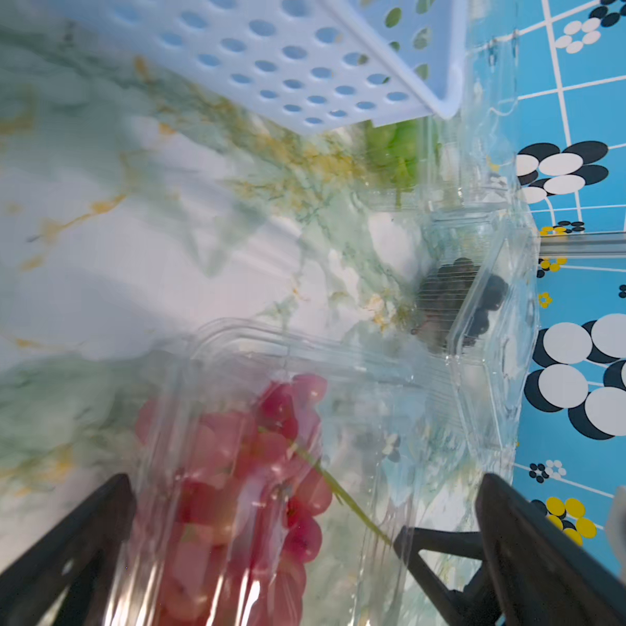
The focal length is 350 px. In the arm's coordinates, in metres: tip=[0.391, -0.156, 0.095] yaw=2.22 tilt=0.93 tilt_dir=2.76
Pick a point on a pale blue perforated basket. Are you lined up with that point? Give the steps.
Pale blue perforated basket: pixel (321, 63)
Where the gripper would land if lowered vertically: (155, 416)
Error right in the image ≈ 0.033 m
Error up in the image ≈ 0.127 m
Image right, in the arm's axes = (cos(yaw), sin(yaw)) = (cos(2.22), sin(2.22)) = (-0.605, 0.797)
Image up, in the arm's axes = (-sin(yaw), cos(yaw)) = (-0.797, -0.605)
Move = error right · image right + error up · image up = 0.033 · (-0.605, 0.797) + 0.127 · (-0.797, -0.605) = (-0.121, -0.051) m
Target = tip + move = (0.391, -0.156) + (-0.121, -0.051) = (0.270, -0.207) m
Distance to move = √((-0.121)² + (-0.051)²) = 0.131 m
Lined up (within 0.02 m)? 0.131 ≥ 0.02, so no
